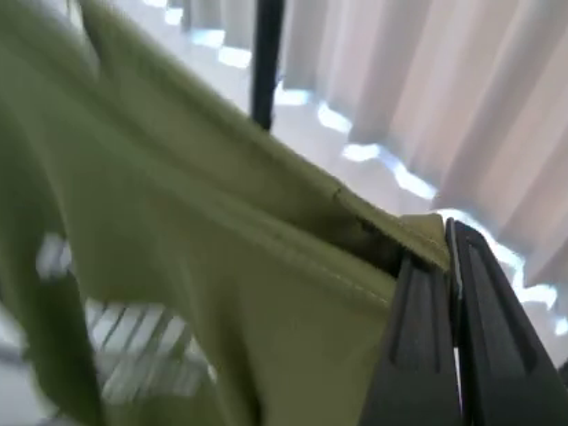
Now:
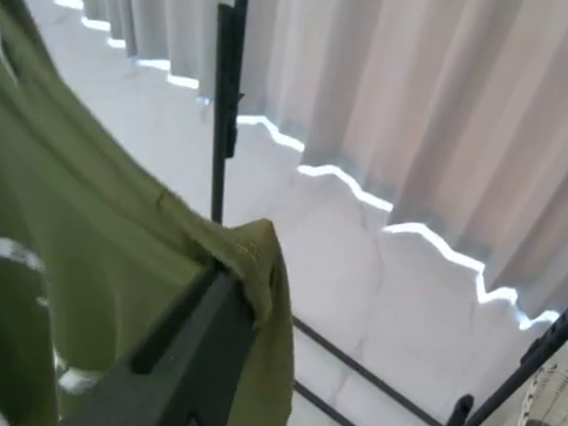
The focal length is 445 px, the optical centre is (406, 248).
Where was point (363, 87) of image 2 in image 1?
[413, 67]
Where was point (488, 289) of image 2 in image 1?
[528, 286]
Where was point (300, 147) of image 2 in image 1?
[346, 126]
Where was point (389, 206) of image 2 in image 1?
[433, 191]
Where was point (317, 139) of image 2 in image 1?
[364, 119]
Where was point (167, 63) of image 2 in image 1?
[221, 34]
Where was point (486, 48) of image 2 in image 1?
[546, 32]
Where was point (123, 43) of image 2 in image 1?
[180, 12]
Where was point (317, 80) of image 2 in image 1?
[366, 58]
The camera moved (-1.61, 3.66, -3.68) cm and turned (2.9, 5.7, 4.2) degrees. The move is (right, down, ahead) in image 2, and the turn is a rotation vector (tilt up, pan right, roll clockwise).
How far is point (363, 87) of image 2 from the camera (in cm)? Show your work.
Match in image 1: (413, 67)
Lens distortion: small
With the camera's turn undone = (413, 67) rotated by (-2.9, -5.7, -4.2) degrees = (357, 94)
Shift in y = 94 - 87 = 7 px, too small to triangulate
Depth by eye ≈ 148.9 cm
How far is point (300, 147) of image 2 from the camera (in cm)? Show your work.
Match in image 1: (346, 126)
Lens distortion: small
With the camera's turn undone = (346, 126) rotated by (-2.9, -5.7, -4.2) degrees = (293, 154)
Shift in x = 293 - 300 = -7 px, too small to triangulate
Depth by eye ≈ 174.4 cm
